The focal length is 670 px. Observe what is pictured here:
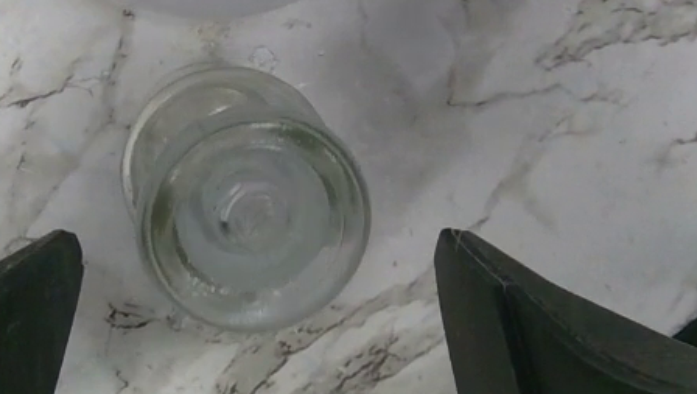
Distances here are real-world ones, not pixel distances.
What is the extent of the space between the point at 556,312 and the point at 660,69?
15.8cm

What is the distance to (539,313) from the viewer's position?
9.9cm

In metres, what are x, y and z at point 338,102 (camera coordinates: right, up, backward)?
(-0.003, 0.028, -0.198)

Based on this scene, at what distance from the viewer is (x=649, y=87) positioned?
227mm

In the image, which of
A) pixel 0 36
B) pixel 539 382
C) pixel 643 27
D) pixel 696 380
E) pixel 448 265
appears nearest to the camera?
pixel 696 380

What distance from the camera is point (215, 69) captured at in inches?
7.33

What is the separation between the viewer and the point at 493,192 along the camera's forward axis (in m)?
0.22

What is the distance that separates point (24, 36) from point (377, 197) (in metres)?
0.11

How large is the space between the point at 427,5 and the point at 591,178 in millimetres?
82

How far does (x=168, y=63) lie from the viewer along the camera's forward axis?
7.16 inches

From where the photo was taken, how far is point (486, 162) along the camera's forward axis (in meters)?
0.22

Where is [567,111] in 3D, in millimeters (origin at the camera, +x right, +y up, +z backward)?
(70, 28, -221)

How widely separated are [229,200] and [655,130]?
0.18 metres

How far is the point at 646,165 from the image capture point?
0.23 m

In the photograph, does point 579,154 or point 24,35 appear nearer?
point 24,35

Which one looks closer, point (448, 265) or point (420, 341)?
point (448, 265)

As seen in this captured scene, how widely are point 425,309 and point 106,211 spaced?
4.13 inches

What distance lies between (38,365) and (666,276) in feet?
0.69

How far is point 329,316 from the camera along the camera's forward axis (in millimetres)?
214

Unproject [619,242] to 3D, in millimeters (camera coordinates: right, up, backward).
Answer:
(92, -15, -238)

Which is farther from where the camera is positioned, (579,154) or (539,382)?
(579,154)

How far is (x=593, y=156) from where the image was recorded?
22.7 cm

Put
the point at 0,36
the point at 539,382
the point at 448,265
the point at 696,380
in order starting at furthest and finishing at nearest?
the point at 0,36 → the point at 448,265 → the point at 539,382 → the point at 696,380
